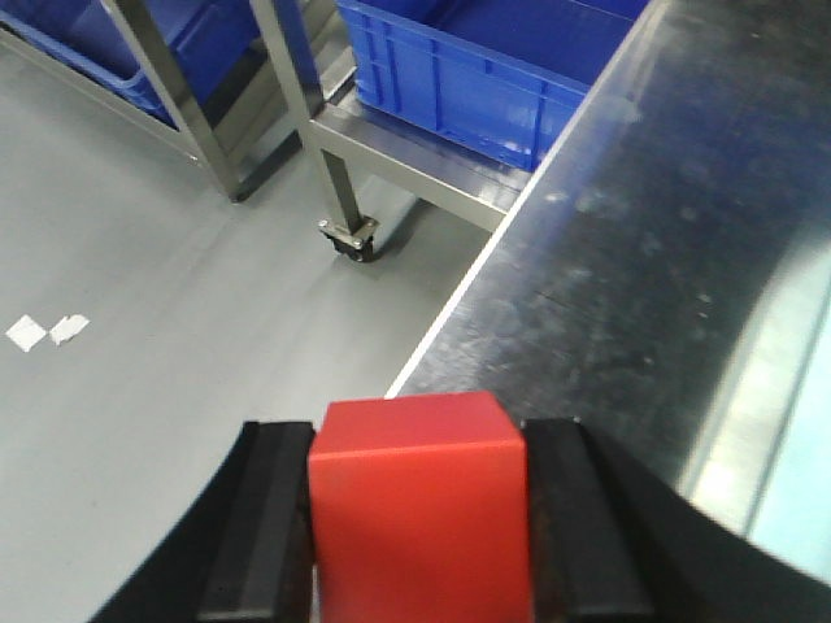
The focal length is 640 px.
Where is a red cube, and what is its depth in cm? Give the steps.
Pixel: (420, 486)
Opposite edges: (312, 515), (526, 506)
Size in the image = sqrt((526 - 312)^2 + (515 - 506)^2) = 214 px
Actual size ≈ 3.4 cm
Depth = focal length * actual size / size in the image = 640 * 3.4 / 214 = 10.2 cm
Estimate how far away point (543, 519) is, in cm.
9.1
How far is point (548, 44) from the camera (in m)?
0.902
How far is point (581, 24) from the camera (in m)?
0.855
